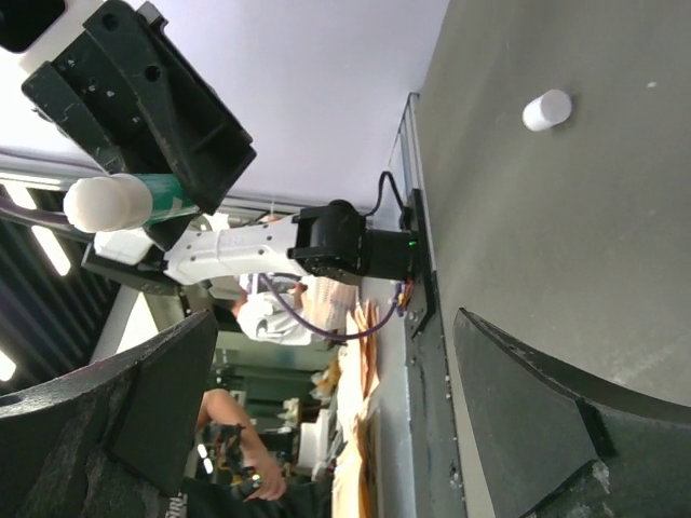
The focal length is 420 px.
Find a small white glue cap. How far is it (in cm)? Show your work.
Location: (547, 108)
Edges: (539, 96), (554, 125)
Apparent size = sqrt((554 - 539)**2 + (125 - 96)**2) = 33 px
Real size ~ 1.9 cm
Depth = focal length * real size / apparent size = 420 * 1.9 / 33 = 24.2 cm
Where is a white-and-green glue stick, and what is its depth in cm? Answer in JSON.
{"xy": [113, 201], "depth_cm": 12.8}
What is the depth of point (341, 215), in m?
0.500
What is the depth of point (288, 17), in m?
0.596
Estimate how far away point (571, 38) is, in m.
0.260
